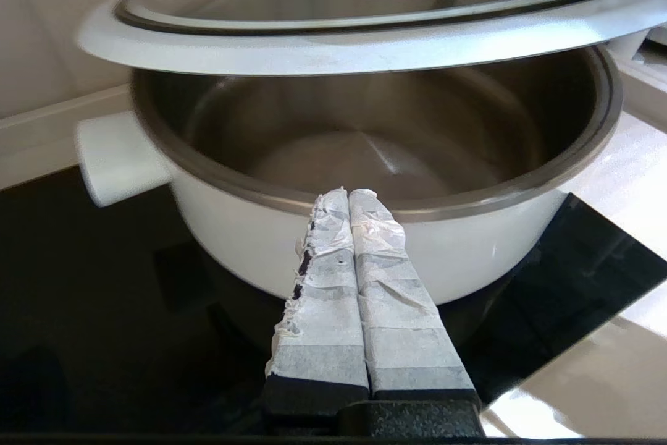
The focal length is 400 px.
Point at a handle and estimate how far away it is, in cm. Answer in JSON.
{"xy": [123, 162], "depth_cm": 24.2}
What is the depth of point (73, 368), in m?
0.25
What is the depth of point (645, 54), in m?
0.46
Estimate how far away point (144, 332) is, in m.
0.27
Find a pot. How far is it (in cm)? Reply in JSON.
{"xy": [469, 139], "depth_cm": 35.9}
